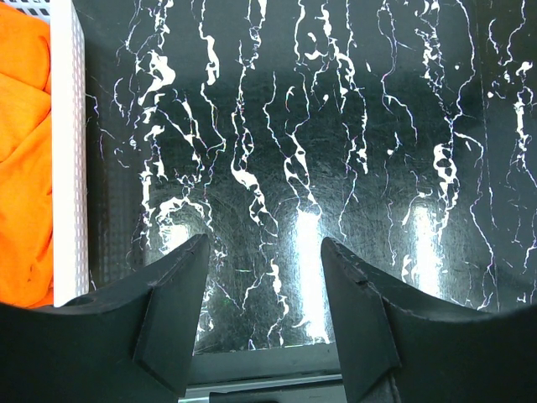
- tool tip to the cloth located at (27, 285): 10.1 in
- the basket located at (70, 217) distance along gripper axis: 2.1 in
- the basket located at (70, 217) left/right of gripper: left
